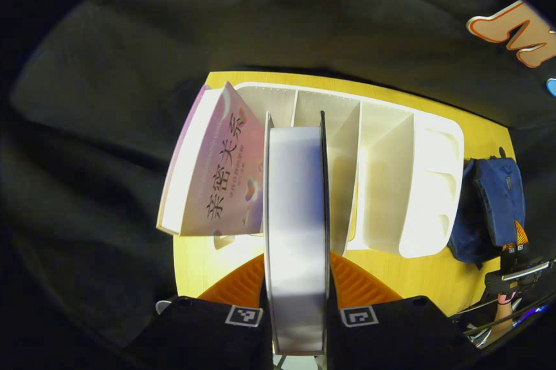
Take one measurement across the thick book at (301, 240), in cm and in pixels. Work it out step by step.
Physical span ≈ 3.5 cm
Edge pixels: (264, 242), (329, 240)
Span in the image = sqrt((329 - 264)^2 + (242 - 240)^2) = 65 px
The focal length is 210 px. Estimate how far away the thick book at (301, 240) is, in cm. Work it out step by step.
Distance from the camera = focal length * physical span / span in the image = 210 * 3.5 / 65 = 11.3 cm
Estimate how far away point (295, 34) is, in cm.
25.6
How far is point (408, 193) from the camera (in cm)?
24.4
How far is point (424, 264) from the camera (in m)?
0.378
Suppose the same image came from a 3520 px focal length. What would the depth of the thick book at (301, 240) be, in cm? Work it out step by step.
Distance from the camera = focal length * physical span / span in the image = 3520 * 3.5 / 65 = 189.5 cm
